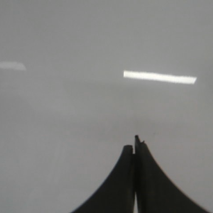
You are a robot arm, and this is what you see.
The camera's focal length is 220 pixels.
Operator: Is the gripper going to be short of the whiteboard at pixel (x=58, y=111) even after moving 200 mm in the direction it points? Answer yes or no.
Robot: Yes.
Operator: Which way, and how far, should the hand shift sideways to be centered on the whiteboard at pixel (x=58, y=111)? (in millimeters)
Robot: Should be 132 mm to the left.
